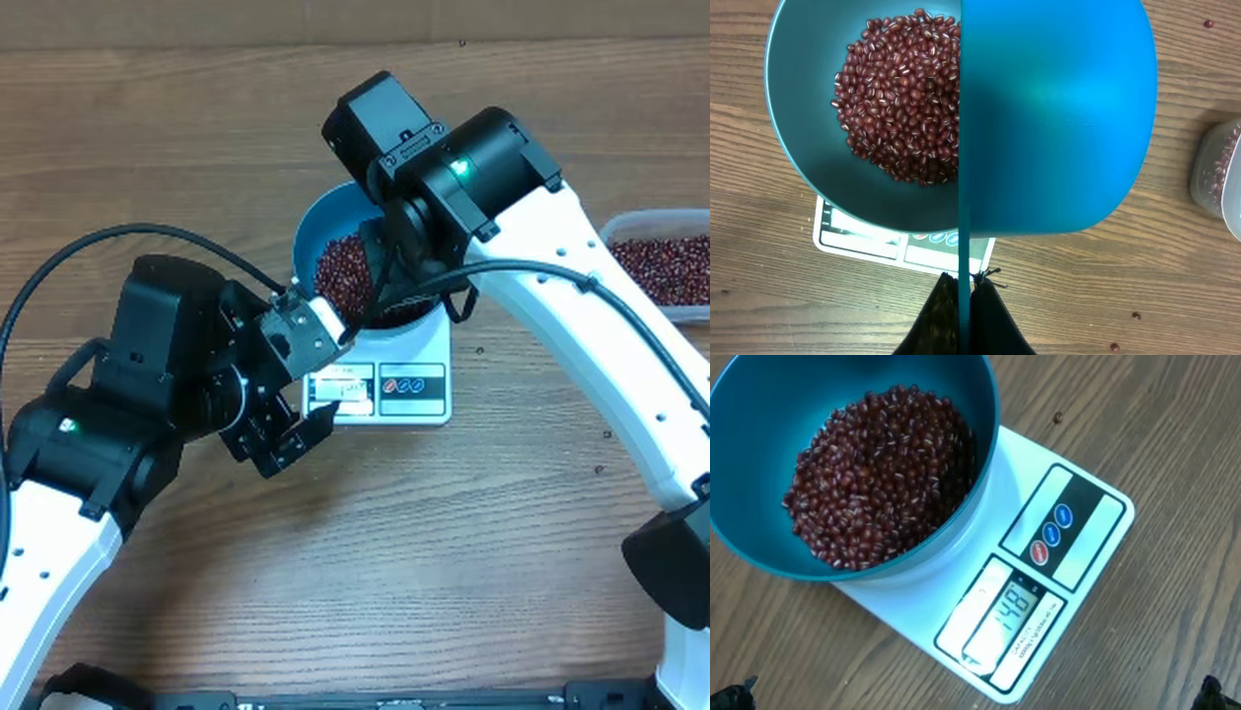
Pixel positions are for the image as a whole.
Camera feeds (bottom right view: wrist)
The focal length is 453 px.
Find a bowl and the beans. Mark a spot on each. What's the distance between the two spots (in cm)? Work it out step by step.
Bowl: pixel (742, 454), depth ≈ 26.8 cm
Beans: pixel (880, 475), depth ≈ 26.9 cm
Gap in the image plane ≈ 8.3 cm
Depth gap = 26.9 − 26.8 = 0.1 cm
Distance = √(gap in the image plane² + depth gap²) = √(8.3² + 0.1²) = 8.3 cm
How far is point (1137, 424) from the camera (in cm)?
31.7
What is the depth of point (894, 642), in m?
0.299
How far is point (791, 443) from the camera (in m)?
0.296
